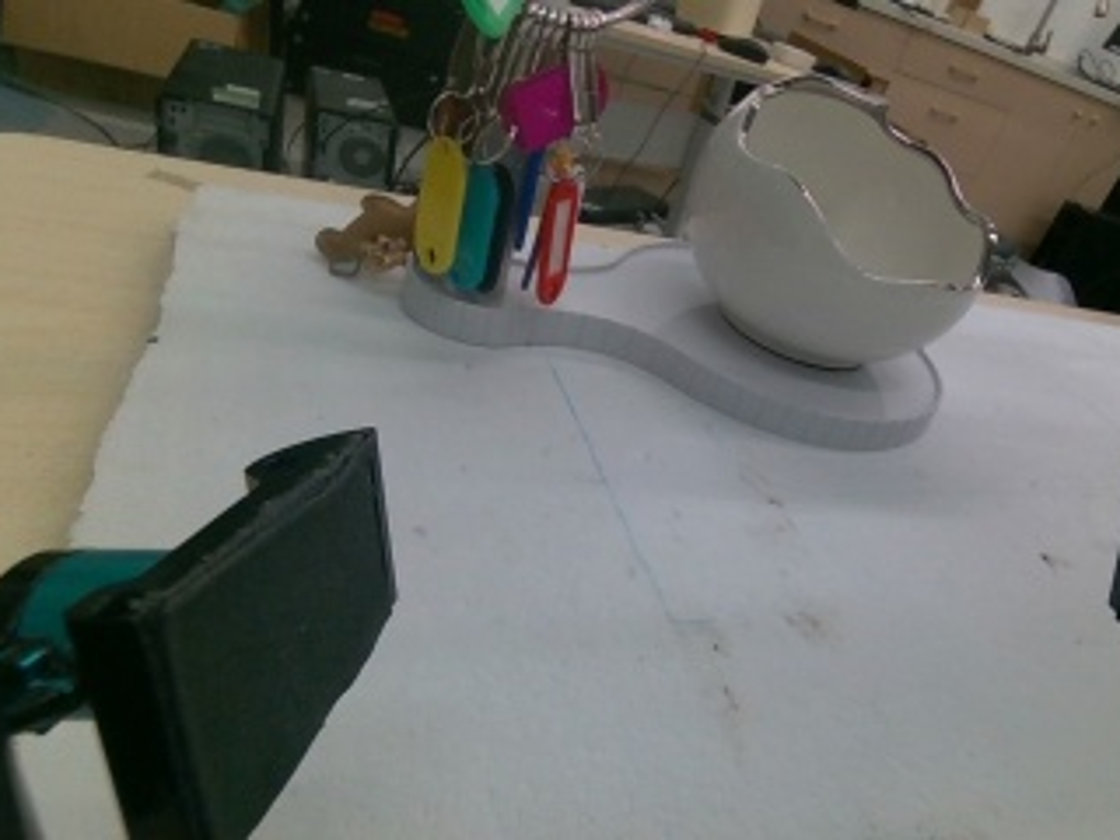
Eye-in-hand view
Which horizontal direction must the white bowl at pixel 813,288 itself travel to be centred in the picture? left
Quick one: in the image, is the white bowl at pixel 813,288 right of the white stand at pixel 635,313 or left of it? right
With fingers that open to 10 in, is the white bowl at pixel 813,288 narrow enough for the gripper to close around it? yes
